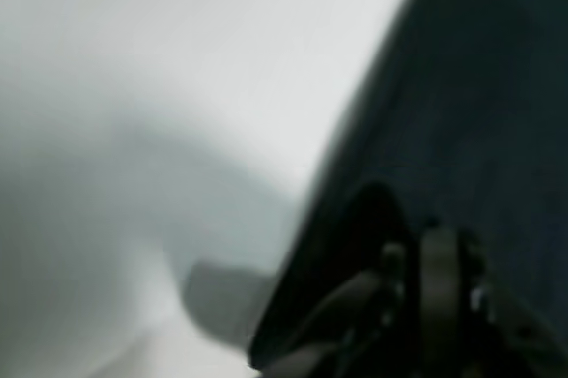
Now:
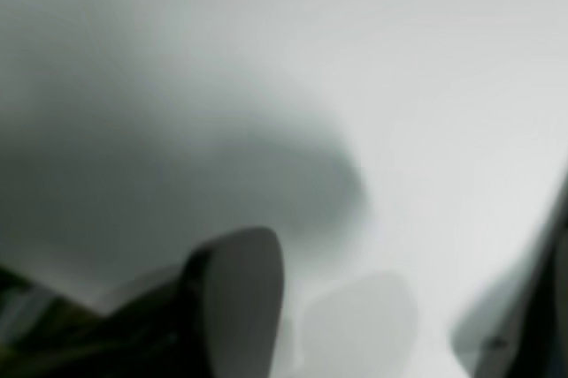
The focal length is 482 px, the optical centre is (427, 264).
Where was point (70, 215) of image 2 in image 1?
out of view
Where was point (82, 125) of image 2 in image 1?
out of view
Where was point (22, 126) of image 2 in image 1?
out of view
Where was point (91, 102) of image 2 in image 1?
out of view
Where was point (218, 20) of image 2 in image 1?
out of view
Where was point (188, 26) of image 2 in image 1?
out of view
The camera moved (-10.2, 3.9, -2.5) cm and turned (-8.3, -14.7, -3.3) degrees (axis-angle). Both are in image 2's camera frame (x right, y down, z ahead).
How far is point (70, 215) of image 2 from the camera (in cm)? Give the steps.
Match in image 1: out of view, so can't triangulate
Estimated depth ~ 16.7 cm
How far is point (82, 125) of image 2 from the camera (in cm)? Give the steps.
Match in image 1: out of view, so can't triangulate
Estimated depth ~ 16.9 cm
